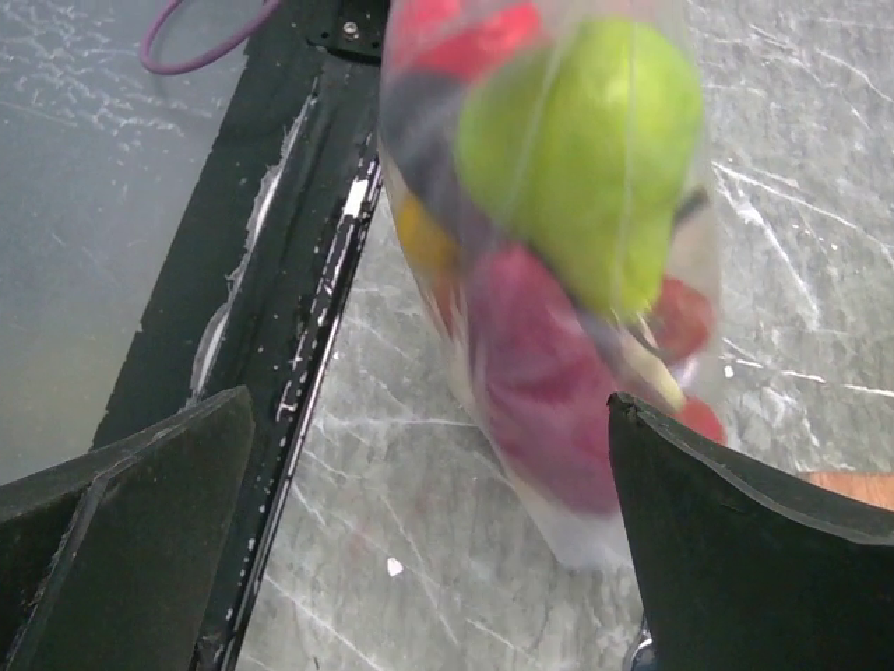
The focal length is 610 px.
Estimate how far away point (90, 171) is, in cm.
42.9
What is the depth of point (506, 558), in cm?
35.3
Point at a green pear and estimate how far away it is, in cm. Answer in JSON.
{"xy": [583, 118], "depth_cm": 16.6}
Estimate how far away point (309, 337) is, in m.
0.394
